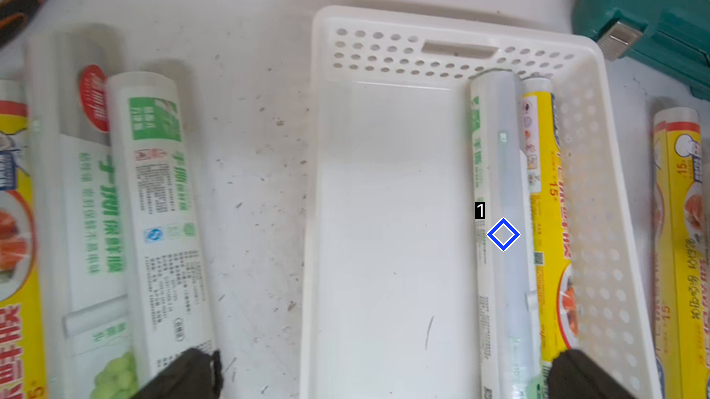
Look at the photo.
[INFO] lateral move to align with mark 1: 0.100 m right.
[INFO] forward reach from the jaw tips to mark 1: 0.179 m.
